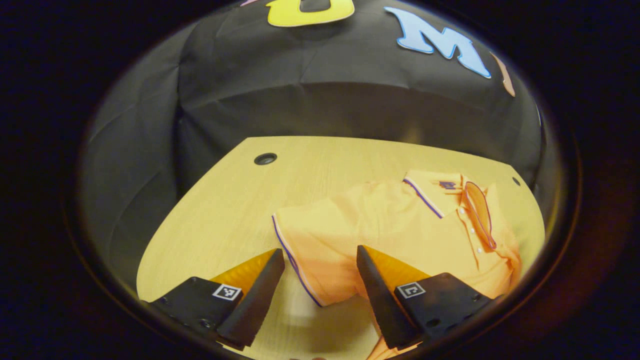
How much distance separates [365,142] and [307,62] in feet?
1.127

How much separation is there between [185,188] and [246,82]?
680mm

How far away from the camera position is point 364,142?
0.454m

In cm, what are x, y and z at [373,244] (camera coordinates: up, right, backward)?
(-8.5, 6.7, -17.8)

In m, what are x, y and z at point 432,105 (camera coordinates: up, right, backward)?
(0.284, 0.360, -0.356)

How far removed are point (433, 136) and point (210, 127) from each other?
0.859 m

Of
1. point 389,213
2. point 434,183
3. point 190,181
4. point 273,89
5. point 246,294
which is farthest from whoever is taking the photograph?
point 190,181

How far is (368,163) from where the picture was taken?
352 mm

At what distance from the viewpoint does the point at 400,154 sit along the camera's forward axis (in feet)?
1.287

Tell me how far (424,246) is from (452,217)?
94 millimetres

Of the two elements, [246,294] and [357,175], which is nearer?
[246,294]

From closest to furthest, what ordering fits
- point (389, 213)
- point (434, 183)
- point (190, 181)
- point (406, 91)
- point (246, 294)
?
point (246, 294)
point (389, 213)
point (434, 183)
point (406, 91)
point (190, 181)

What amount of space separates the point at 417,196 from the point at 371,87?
0.371m

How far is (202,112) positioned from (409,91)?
0.784m

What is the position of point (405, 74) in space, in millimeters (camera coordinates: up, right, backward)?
(375, 260, -318)

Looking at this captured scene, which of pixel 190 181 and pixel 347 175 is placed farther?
pixel 190 181

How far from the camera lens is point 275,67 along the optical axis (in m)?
0.370

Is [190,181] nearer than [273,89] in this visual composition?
No

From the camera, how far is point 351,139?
47.5 centimetres

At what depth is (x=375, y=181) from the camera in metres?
0.295

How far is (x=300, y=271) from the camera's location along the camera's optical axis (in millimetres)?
147

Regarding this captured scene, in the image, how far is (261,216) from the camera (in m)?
0.227

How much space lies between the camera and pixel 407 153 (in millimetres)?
401
